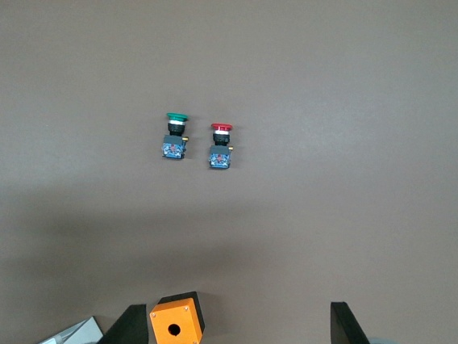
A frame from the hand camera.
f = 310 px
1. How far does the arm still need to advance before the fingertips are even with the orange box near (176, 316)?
0.362 m or so.
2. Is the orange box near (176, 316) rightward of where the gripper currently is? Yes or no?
No.
